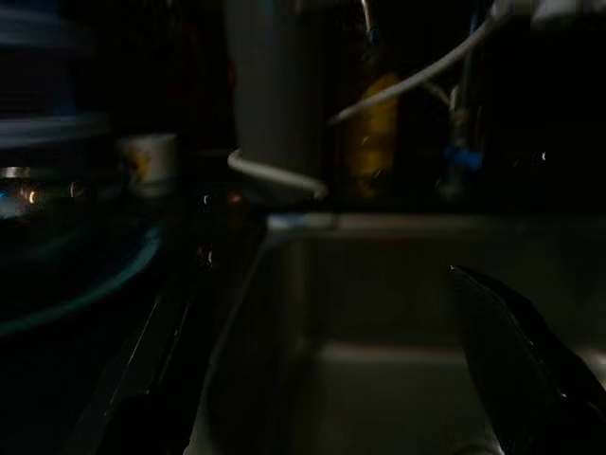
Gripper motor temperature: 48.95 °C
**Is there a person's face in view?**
No, no face can be seen.

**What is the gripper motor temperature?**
The gripper motor temperature is 48.95 °C.

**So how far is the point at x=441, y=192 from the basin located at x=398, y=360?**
232 millimetres

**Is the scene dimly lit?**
Yes, the scene is very dark.

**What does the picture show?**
It shows a dark, blurry view of a metal sink with a white hose, a yellowish bottle and other items around it, and dark gripper fingers in the foreground.

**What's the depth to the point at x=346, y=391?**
468 millimetres

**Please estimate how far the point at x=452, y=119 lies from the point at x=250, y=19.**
276 millimetres

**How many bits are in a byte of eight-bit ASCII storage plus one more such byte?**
16 bits

